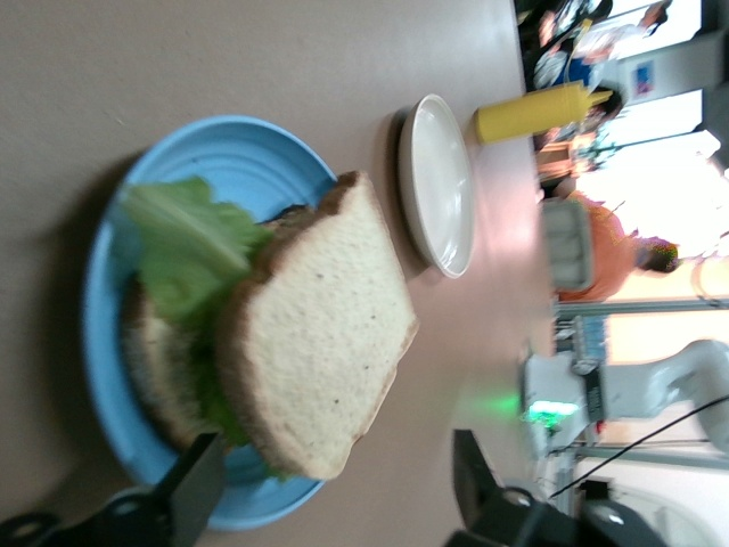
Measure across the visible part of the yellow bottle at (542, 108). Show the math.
Actual span ≈ 6.2 cm
Endpoints: (538, 91), (548, 129)
Span in the image = √((548 − 538)² + (129 − 91)²) = 39 px
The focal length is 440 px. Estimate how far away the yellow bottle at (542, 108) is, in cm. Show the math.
Distance from the camera = focal length × actual span / span in the image = 440 × 6.2 / 39 = 69.9 cm
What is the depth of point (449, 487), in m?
0.491
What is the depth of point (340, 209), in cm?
22.5
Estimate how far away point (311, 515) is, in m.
0.277
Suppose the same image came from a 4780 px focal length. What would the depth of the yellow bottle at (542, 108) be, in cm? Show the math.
Distance from the camera = focal length × actual span / span in the image = 4780 × 6.2 / 39 = 759.9 cm
